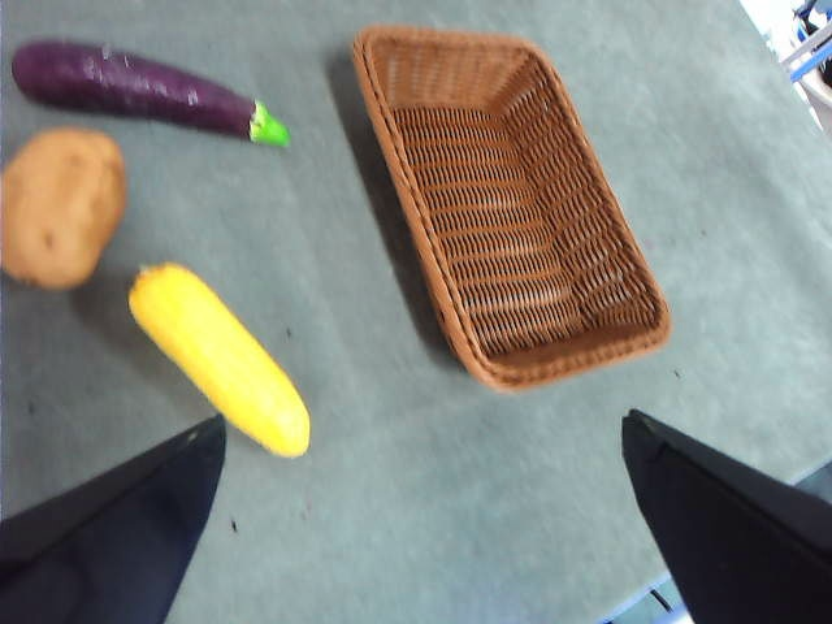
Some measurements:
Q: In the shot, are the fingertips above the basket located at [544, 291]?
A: No.
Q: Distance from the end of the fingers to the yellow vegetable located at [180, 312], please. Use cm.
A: Around 24.0 cm, I'd say.
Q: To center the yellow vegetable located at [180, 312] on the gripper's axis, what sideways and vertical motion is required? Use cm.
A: It's 13.6 cm left and 4.3 cm down in the gripper's frame.
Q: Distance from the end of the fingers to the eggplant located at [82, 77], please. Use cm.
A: Around 36.0 cm, I'd say.
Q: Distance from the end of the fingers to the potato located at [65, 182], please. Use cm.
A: Around 28.3 cm, I'd say.
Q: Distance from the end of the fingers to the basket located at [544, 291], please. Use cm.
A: Around 37.7 cm, I'd say.
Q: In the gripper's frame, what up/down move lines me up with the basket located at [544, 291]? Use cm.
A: In gripper coordinates, the vertical correction needed to align with the basket located at [544, 291] is 8.4 cm down.
